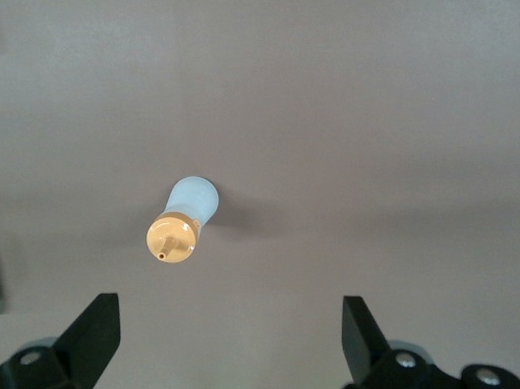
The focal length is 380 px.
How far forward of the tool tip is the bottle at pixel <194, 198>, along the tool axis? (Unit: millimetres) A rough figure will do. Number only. 321
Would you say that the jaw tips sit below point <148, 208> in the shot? yes
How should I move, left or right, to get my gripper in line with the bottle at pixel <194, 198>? left
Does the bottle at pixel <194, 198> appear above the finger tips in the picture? yes
